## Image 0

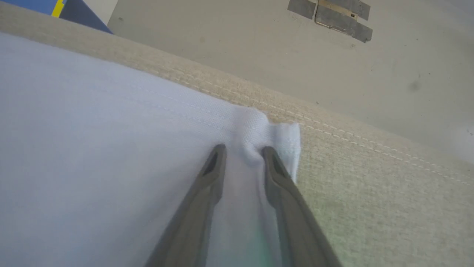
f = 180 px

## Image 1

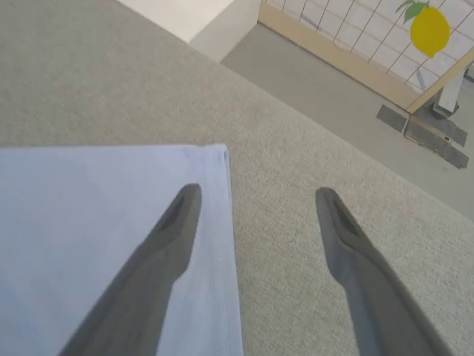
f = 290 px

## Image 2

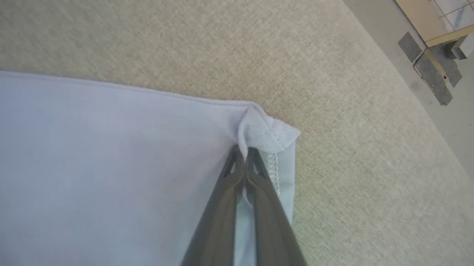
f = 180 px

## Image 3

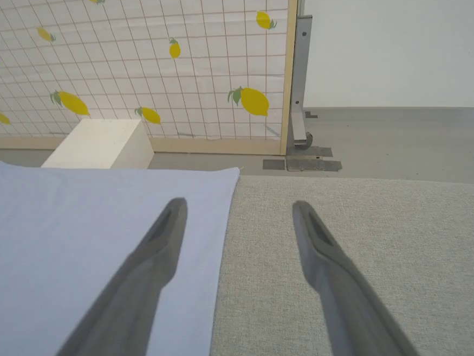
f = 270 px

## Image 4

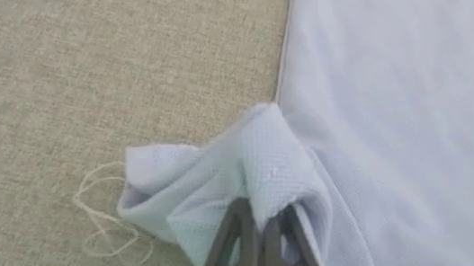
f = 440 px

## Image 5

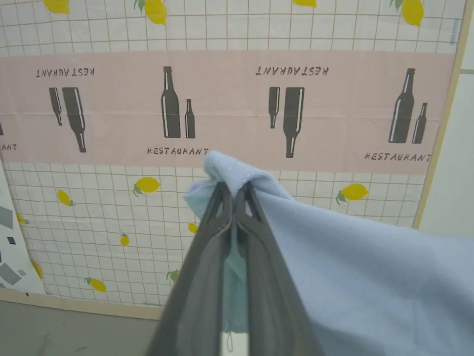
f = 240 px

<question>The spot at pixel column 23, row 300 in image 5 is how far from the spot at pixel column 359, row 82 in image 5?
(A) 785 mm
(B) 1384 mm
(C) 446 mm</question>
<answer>B</answer>
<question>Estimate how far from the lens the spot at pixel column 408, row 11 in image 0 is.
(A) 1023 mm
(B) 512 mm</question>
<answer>B</answer>
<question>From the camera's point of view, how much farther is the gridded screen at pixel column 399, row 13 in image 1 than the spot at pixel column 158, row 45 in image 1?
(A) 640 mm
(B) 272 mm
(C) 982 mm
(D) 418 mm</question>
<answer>B</answer>
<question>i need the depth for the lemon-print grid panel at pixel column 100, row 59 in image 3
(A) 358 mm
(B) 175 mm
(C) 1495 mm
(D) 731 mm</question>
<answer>D</answer>
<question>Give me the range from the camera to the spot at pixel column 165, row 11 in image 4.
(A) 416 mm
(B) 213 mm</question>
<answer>B</answer>
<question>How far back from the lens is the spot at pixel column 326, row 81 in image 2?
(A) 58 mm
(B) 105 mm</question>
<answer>B</answer>
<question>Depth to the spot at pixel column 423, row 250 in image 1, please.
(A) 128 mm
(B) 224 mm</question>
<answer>B</answer>
